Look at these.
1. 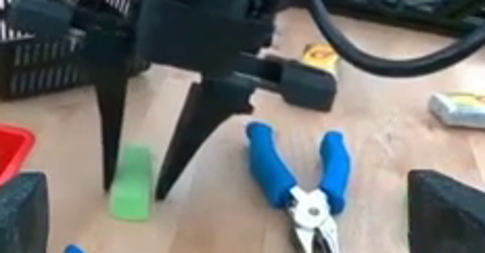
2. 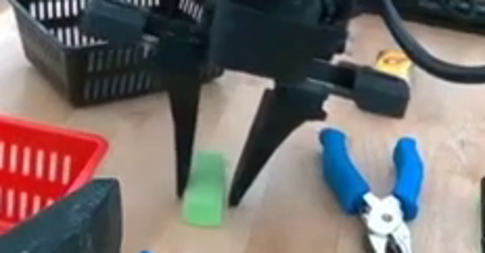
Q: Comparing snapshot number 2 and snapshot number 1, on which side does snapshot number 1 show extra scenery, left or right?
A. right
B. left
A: A.
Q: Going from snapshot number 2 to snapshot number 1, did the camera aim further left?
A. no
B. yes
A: A.
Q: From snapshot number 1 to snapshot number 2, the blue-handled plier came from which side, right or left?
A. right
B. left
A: B.
